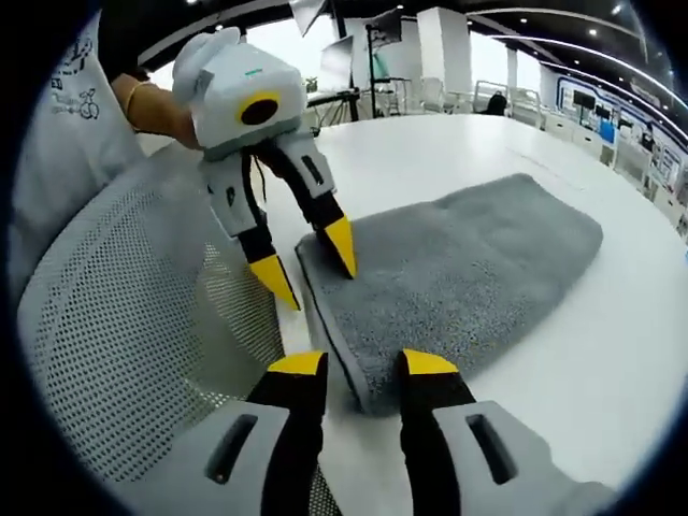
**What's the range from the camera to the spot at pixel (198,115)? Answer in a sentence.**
The spot at pixel (198,115) sits about 8.9 cm away.

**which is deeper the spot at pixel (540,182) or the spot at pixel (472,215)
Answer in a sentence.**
The spot at pixel (540,182) is further away.

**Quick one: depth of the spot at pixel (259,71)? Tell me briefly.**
8.3 cm.

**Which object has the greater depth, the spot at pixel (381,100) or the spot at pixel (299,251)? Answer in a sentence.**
I'd go with the spot at pixel (381,100).

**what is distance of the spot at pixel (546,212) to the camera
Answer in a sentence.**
It's 21.3 cm away.

